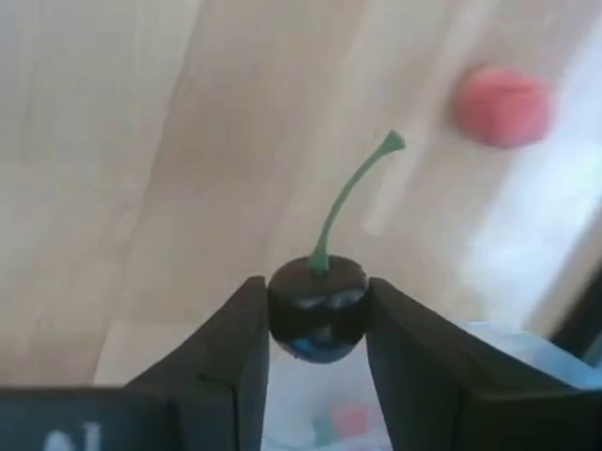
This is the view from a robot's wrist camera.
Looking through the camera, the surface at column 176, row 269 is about 0.143 m away.
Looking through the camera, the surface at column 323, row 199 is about 0.154 m away.
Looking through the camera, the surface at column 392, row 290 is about 0.096 m away.
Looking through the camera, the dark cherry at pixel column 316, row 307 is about 0.094 m away.
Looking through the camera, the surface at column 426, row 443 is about 0.068 m away.
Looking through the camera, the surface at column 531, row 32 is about 0.156 m away.
